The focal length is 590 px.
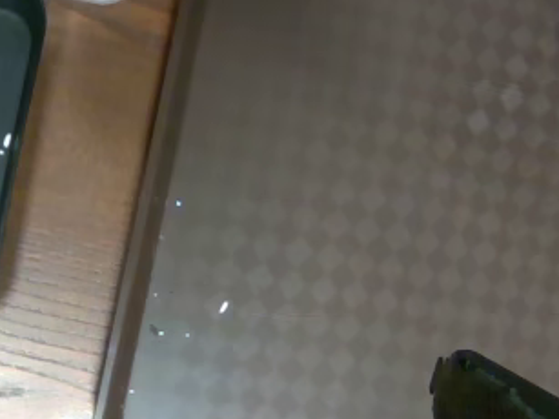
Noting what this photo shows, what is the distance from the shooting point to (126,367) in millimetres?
292

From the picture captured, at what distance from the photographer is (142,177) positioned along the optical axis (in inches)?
11.49

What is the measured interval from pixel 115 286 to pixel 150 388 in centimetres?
5.4

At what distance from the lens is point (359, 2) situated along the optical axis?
325 millimetres

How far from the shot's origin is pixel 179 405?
30.1 centimetres

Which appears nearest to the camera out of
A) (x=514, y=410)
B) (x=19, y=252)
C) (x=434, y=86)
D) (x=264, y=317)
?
(x=514, y=410)

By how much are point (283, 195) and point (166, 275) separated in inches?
2.89

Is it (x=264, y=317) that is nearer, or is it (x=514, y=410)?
(x=514, y=410)

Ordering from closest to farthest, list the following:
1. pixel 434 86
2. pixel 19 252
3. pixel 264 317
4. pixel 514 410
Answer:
1. pixel 514 410
2. pixel 19 252
3. pixel 264 317
4. pixel 434 86

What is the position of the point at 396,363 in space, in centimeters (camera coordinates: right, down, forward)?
(6.0, 8.2, 33.8)

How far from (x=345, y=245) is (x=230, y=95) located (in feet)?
0.328

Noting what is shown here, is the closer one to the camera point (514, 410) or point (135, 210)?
point (514, 410)

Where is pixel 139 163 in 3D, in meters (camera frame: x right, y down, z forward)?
(-0.071, -0.023, 0.291)

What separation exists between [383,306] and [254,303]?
7.2 centimetres

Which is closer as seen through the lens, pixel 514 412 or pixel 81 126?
pixel 514 412

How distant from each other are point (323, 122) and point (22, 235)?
16.5 cm

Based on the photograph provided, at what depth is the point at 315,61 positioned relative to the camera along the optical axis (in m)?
0.318

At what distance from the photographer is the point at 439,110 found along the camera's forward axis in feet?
1.121

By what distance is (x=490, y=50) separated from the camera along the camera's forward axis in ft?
1.149

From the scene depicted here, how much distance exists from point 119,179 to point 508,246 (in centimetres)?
22.0

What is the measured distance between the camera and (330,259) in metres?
0.324

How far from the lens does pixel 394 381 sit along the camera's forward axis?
0.338 metres

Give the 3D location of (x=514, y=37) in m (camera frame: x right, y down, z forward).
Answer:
(0.130, -0.098, 0.355)
